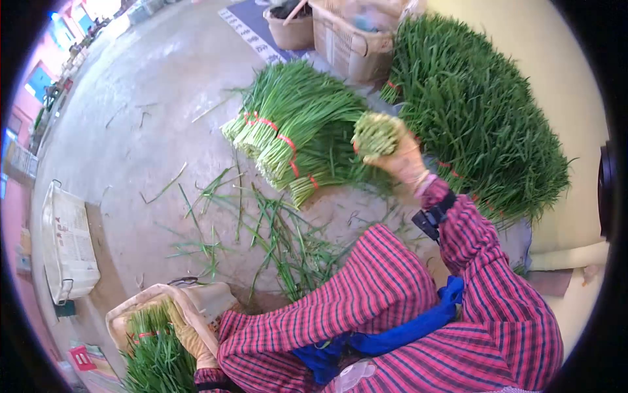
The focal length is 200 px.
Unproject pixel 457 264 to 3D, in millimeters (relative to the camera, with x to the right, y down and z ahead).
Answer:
(282, 136, 283)

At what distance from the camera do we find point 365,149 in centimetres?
35.3

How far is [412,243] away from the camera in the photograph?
708mm

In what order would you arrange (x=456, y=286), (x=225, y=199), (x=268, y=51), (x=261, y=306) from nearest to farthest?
(x=456, y=286) < (x=261, y=306) < (x=225, y=199) < (x=268, y=51)

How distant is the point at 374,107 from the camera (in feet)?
2.601

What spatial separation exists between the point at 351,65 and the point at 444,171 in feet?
2.062

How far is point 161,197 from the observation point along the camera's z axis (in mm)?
786

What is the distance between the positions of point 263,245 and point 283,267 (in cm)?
10.9

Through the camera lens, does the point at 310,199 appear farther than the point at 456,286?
Yes

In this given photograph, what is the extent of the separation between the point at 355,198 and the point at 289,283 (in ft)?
1.309

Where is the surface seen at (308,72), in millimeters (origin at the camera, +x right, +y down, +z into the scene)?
(3, -468, 694)

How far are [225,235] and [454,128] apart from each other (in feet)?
3.026

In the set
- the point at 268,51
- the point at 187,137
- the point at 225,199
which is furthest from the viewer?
the point at 268,51

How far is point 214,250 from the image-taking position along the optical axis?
0.717m

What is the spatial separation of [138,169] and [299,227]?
3.032ft

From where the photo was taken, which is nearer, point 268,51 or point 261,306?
point 261,306

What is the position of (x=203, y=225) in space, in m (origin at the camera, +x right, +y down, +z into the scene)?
(-0.426, 0.138, 0.742)

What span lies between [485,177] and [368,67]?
0.691m

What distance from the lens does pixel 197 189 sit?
0.769 meters

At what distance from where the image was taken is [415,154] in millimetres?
346

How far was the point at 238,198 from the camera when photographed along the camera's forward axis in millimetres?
755

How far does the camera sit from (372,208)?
746mm

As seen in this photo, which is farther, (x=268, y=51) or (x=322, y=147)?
(x=268, y=51)
